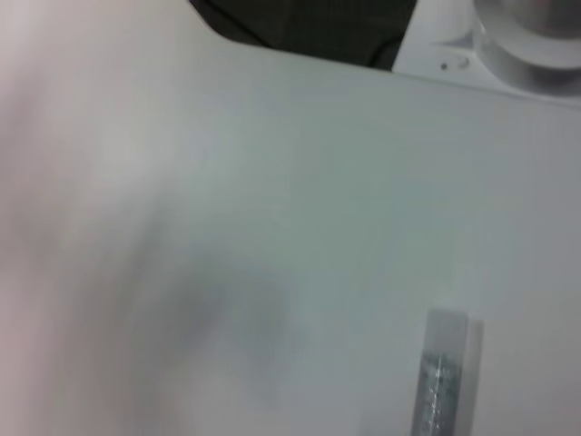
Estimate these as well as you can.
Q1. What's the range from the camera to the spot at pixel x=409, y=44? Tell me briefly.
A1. I'd say 739 mm.

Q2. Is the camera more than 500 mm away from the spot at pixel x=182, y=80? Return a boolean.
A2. False

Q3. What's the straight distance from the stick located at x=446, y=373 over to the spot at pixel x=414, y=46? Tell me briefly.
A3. Roughly 603 mm in a straight line.

